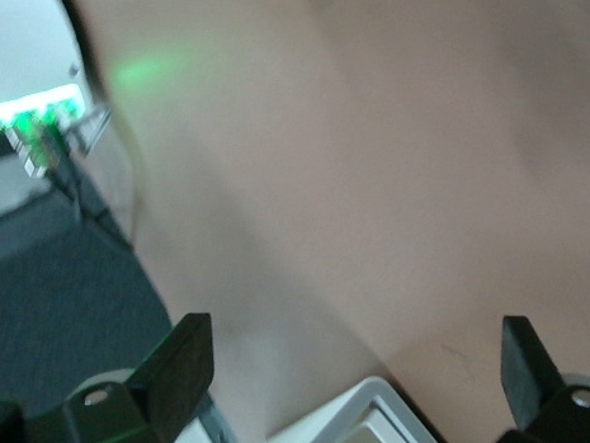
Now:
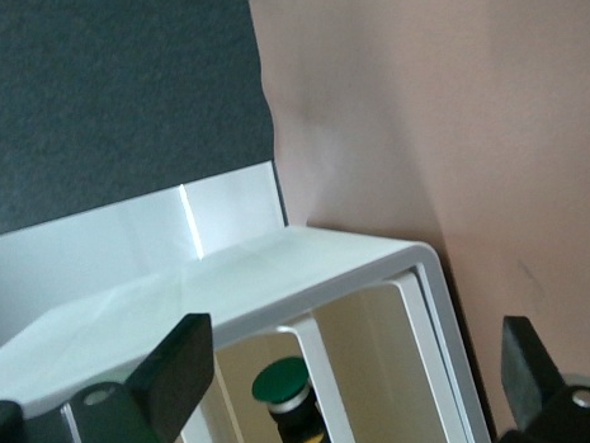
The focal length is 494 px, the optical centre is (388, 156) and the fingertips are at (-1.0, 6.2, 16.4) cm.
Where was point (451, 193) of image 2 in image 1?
[374, 324]
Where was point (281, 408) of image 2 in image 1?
out of view
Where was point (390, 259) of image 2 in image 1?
[349, 406]
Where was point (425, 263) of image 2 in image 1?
[380, 393]
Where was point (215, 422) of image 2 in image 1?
out of view
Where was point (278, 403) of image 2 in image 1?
out of view
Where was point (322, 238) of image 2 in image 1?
[286, 433]
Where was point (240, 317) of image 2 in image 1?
out of view
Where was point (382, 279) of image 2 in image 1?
[350, 428]
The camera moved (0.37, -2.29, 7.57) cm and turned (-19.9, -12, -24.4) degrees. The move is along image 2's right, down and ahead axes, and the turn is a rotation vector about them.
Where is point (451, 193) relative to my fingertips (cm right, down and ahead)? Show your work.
Same point in image 1: (374, 324)
Lens distortion: small
With the camera's turn undone = (374, 324) rotated by (19.9, 12, 24.4) degrees = (444, 153)
Disparity in y = 153 − 193 = -40 px
Pixels from centre = 153 − 156 = -3 px
Depth = (focal length × move down − pixels from centre × move ahead) ÷ disparity = (494 × (-2.29) − (-3) × 7.57) ÷ (-40) = (-1131.26 − (-22.71)) ÷ (-40) = -1108.55 ÷ (-40) = 27.7 cm
Right of the camera = (x − centre x) × depth ÷ focal length = (451 − 388) × 27.7 ÷ 494 = 3.5 cm
Down from the camera = (y − centre y) × depth ÷ focal length = (193 − 156) × 27.7 ÷ 494 = 2.1 cm
Offset = (right, down, depth) − fingertips = (3.5, 2.1, 27.7) − (-1.0, 6.2, 16.4) = (4.5, -4.1, 11.3) cm
Is that point where the fingertips would close? no
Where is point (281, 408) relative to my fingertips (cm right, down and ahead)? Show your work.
Same point in image 1: out of view, so can't triangulate
Estimated depth ≈ 30.0 cm
Right of the camera = (x − centre x) × depth ÷ focal length = (281 − 388) × 30.0 ÷ 494 = -6.5 cm
Down from the camera = (y − centre y) × depth ÷ focal length = (408 − 156) × 30.0 ÷ 494 = 15.3 cm
Offset = (right, down, depth) − fingertips = (-6.5, 15.3, 30.0) − (-1.0, 6.2, 16.4) = (-5.5, 9.1, 13.6) cm
Is that point where the fingertips would close? no
